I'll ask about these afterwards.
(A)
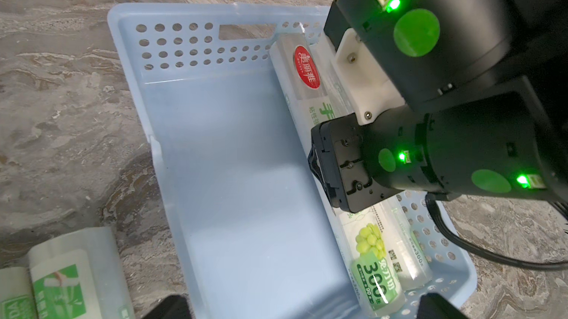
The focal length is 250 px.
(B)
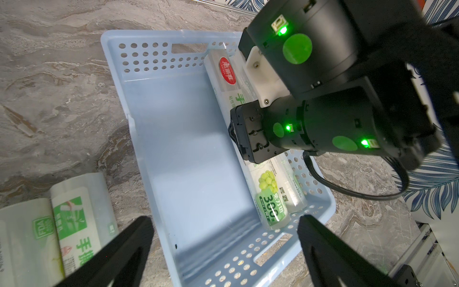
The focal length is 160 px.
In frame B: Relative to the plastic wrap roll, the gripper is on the right.
